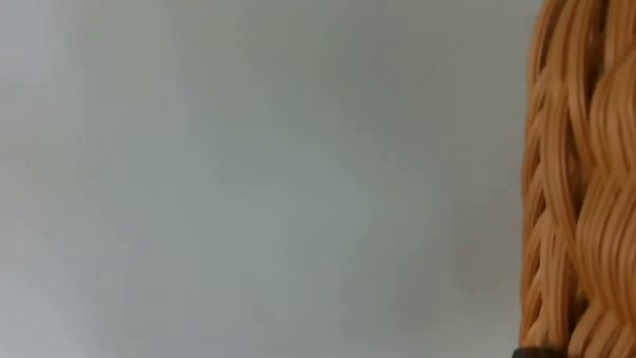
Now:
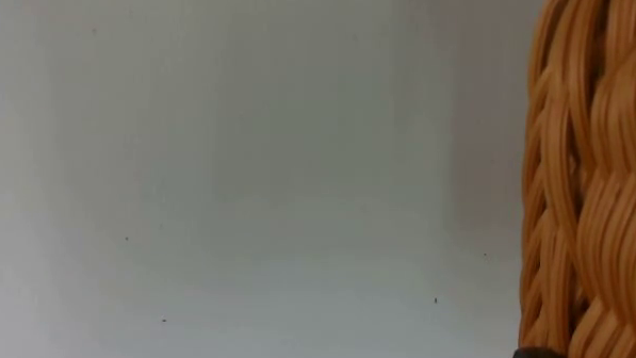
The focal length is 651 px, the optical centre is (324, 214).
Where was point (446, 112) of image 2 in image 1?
out of view
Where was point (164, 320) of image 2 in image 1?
out of view
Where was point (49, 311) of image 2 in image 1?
out of view
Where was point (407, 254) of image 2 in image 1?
out of view
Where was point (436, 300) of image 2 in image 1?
out of view
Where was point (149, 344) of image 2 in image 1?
out of view
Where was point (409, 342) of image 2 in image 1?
out of view
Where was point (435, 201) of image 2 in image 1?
out of view
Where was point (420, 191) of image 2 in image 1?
out of view
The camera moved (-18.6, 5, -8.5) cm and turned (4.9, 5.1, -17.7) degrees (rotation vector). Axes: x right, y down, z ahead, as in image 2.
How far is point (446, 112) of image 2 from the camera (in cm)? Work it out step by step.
Match in image 1: out of view, so can't triangulate
Depth by eye ≈ 25.2 cm
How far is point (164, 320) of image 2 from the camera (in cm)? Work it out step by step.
Match in image 1: out of view, so can't triangulate
Depth by eye ≈ 22.4 cm
